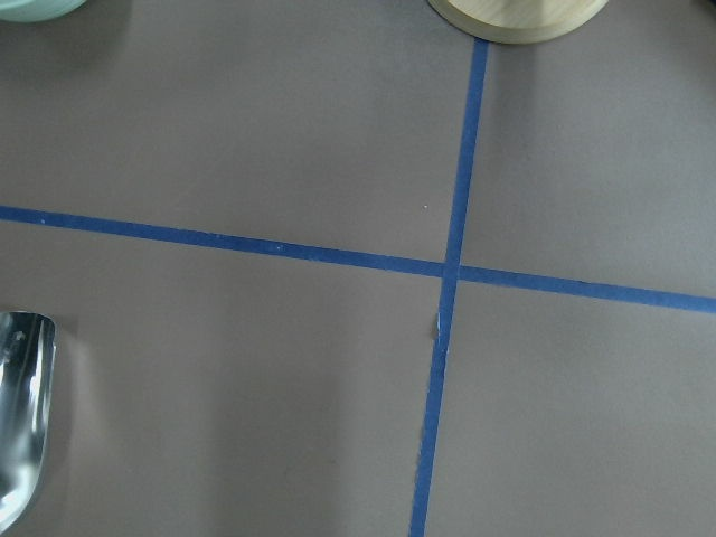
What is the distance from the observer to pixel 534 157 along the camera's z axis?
1.147ft

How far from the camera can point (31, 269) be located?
0.37 metres

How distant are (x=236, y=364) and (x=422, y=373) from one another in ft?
0.42

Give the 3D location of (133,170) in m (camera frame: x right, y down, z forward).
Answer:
(-0.159, -0.068, 0.363)

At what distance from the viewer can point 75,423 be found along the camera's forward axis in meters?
0.36

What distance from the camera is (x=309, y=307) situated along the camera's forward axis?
0.35m

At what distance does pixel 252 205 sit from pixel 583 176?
22.6cm

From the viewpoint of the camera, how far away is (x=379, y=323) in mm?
352

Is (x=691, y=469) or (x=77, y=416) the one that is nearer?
(x=691, y=469)

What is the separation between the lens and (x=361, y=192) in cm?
35.5

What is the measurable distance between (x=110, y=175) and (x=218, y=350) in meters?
0.15

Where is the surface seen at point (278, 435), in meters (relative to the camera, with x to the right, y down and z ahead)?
(-0.056, 0.116, 0.354)

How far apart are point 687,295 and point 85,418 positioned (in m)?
0.42

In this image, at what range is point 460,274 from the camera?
35.0 centimetres

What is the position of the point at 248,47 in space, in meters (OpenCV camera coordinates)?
(-0.077, -0.153, 0.361)

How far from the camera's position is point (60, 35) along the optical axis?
14.51 inches

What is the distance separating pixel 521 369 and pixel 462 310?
56mm

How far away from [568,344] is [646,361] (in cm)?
5.2

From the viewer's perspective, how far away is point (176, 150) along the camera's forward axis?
36.2 cm
